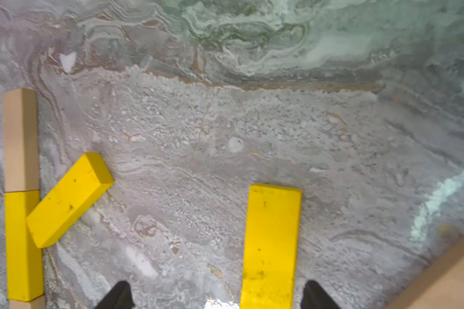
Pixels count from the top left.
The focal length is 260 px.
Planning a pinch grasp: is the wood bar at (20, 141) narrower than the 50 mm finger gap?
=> Yes
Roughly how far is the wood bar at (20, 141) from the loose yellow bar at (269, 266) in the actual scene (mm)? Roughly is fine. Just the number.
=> 238
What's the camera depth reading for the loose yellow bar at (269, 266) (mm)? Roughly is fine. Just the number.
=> 151
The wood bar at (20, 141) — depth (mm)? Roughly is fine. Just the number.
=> 236
